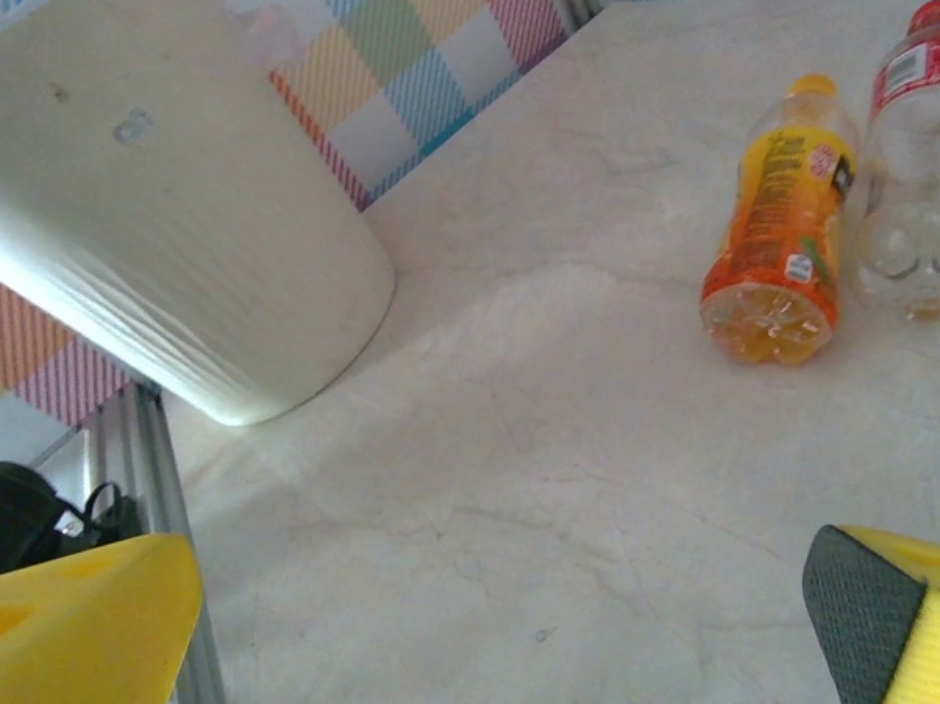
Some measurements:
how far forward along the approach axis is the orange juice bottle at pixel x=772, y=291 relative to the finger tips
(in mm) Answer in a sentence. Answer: The approach depth from the fingertips to the orange juice bottle at pixel x=772, y=291 is about 194 millimetres.
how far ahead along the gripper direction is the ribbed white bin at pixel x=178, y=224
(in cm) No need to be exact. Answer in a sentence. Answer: Along the tool axis, the ribbed white bin at pixel x=178, y=224 sits beyond the tool tip by 31 centimetres.
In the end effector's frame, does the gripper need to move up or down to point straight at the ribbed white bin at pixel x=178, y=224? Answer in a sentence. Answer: In the gripper's own frame, the vertical direction toward the ribbed white bin at pixel x=178, y=224 is down.
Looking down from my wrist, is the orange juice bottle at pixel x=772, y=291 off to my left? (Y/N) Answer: N.
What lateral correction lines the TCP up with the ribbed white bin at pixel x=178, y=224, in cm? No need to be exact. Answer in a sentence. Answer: For the fingers to line up with the ribbed white bin at pixel x=178, y=224, the hand should shift 20 centimetres left.
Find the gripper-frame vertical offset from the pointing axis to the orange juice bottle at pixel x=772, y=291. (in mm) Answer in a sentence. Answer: The up/down move of the end effector in its own frame that lines it up with the orange juice bottle at pixel x=772, y=291 is 35 millimetres down.
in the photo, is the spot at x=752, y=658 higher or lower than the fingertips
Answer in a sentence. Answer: The spot at x=752, y=658 is lower in the photo.
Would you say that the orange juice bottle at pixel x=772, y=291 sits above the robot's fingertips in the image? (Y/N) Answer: Y.
